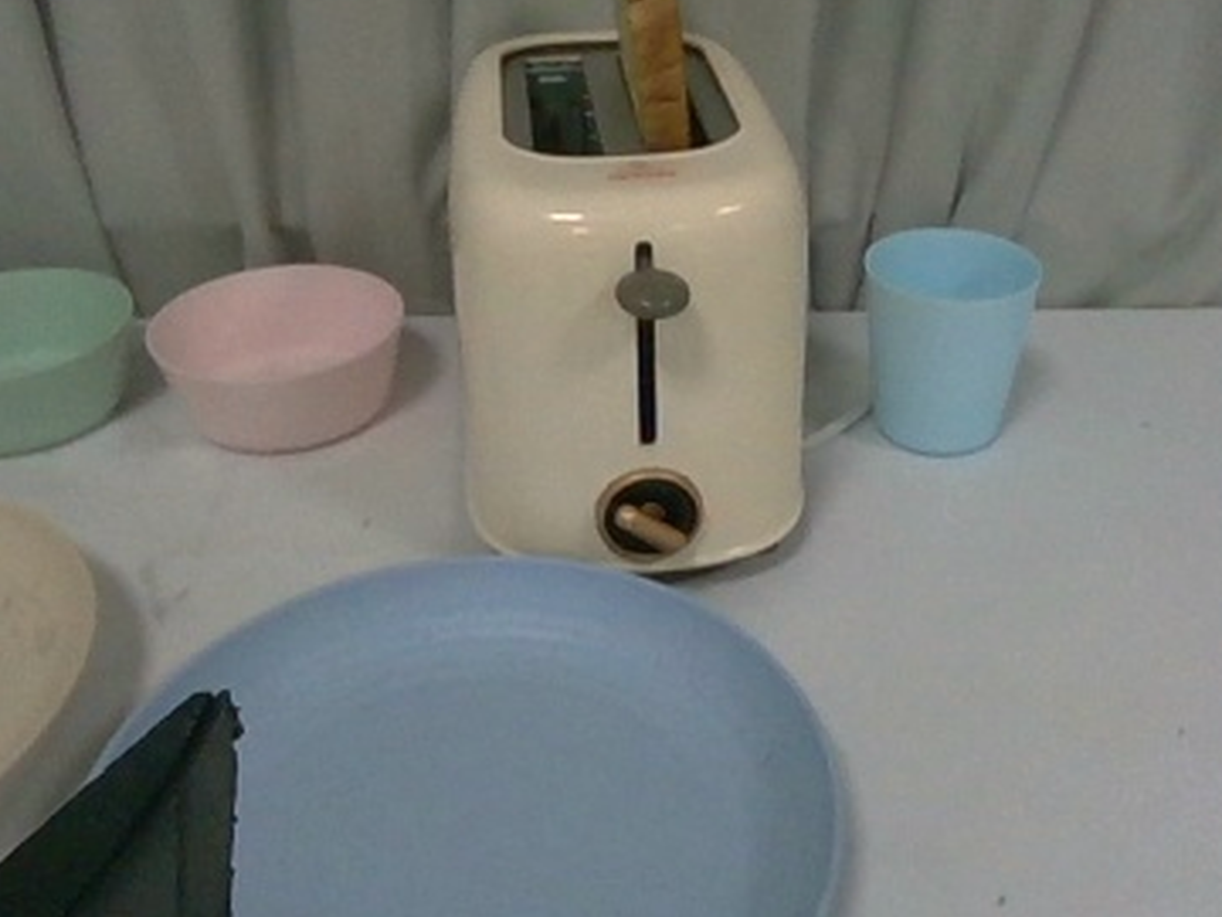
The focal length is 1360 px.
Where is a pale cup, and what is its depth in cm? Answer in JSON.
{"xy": [952, 334], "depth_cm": 58.1}
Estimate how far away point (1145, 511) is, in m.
0.578
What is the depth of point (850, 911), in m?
0.402
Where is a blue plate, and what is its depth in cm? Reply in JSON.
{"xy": [504, 840], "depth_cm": 42.0}
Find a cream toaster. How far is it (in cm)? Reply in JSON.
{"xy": [629, 348], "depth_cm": 47.3}
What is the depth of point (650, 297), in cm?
45.2
